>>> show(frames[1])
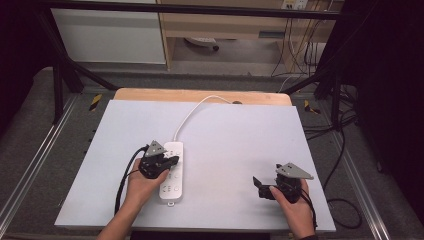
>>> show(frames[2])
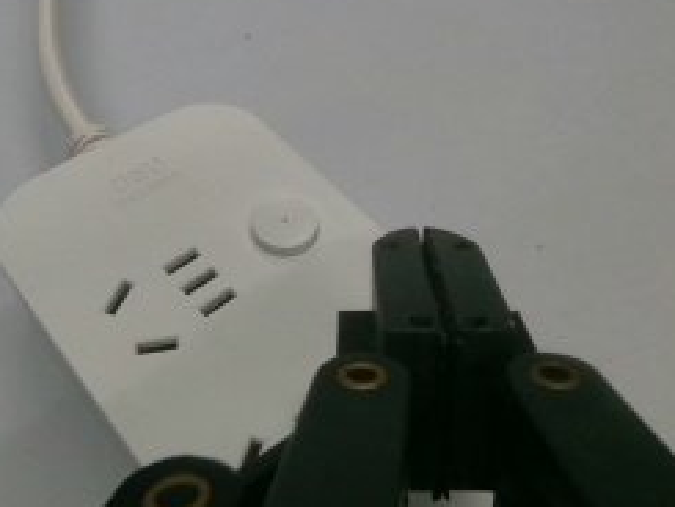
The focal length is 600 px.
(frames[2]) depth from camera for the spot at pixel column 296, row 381 Somewhere near 4.4 inches.
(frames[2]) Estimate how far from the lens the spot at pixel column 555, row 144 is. Maybe 7.8 inches.
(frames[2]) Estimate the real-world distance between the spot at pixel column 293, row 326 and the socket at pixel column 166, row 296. Close to 1.0 inches.
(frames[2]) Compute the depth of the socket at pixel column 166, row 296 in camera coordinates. The socket at pixel column 166, row 296 sits about 4.7 inches away.
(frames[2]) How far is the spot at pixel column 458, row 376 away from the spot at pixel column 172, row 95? It comes to 6.0 inches.
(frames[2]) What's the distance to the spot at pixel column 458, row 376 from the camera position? The camera is 3.1 inches from the spot at pixel column 458, row 376.
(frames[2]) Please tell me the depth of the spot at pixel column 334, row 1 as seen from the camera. The spot at pixel column 334, row 1 sits about 9.2 inches away.
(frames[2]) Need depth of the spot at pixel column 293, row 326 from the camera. 4.7 inches.
